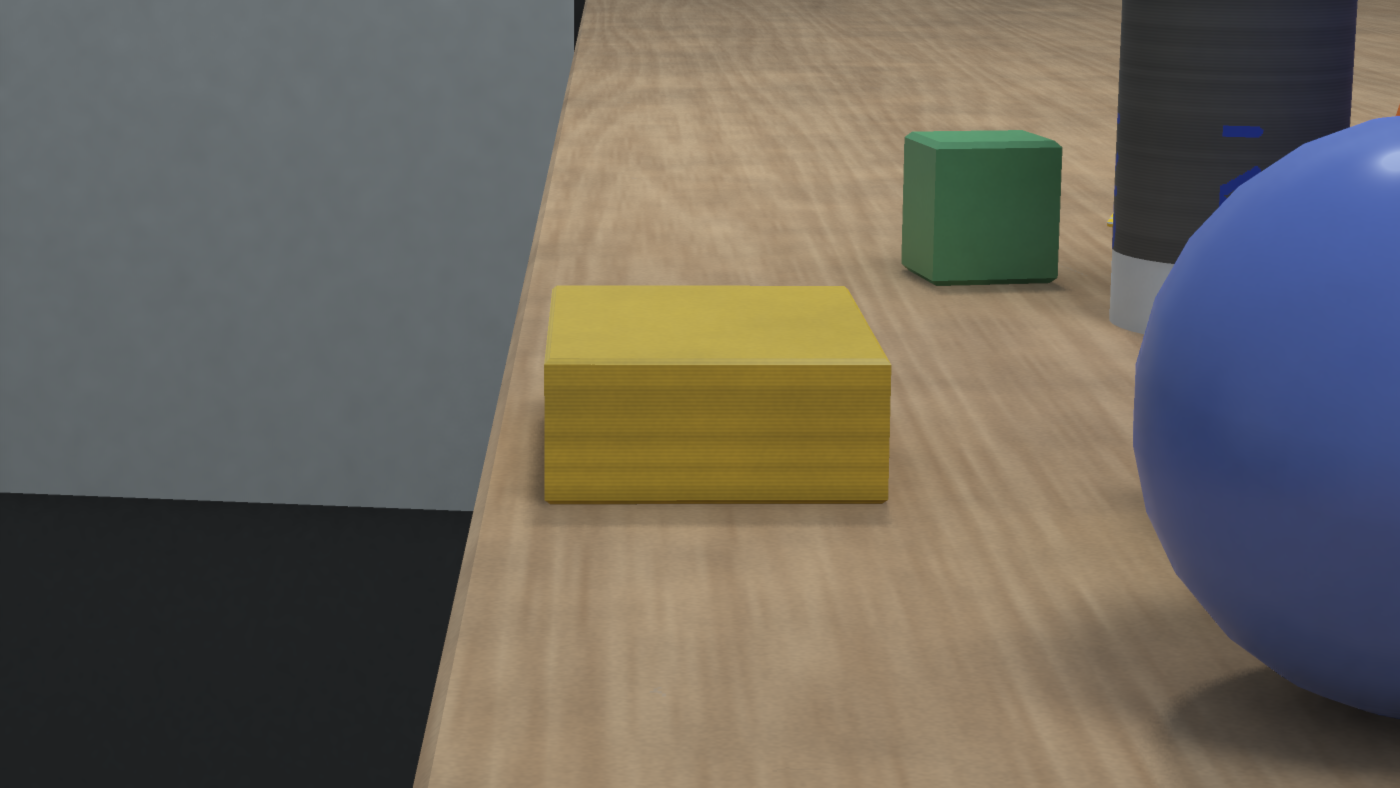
Of the block at [981, 207] and point [370, 34], the camera is farther from point [370, 34].
Of the box at [714, 397] and point [143, 209], the camera is farther from point [143, 209].
Of point [1193, 100] and point [1256, 179], the camera is farther from point [1193, 100].
Of point [1213, 266] and point [544, 71], the camera is farther from point [544, 71].
